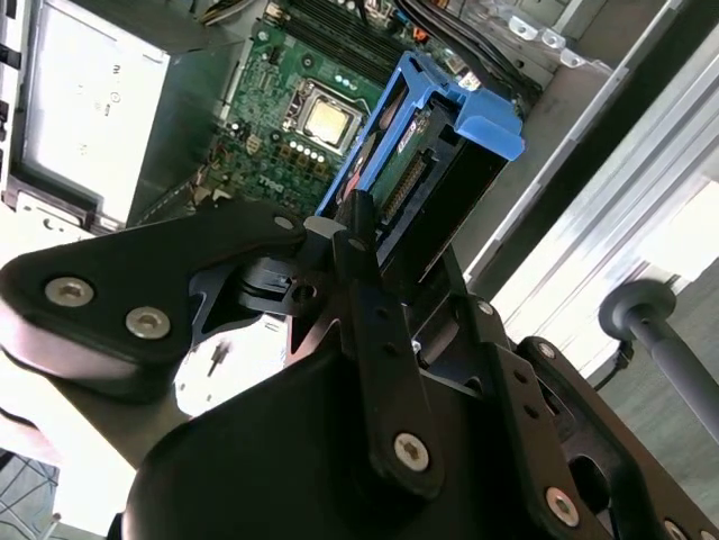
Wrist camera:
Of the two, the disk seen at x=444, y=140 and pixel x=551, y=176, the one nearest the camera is the disk seen at x=444, y=140.
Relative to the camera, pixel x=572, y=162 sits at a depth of 26 cm.
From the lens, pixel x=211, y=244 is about 9 cm away.
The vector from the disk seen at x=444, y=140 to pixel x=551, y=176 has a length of 17 cm.
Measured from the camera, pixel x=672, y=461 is 188 cm away.
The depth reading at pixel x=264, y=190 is 45 cm.
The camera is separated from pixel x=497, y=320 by 12 cm.
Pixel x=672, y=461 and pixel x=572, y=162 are 221 cm apart.
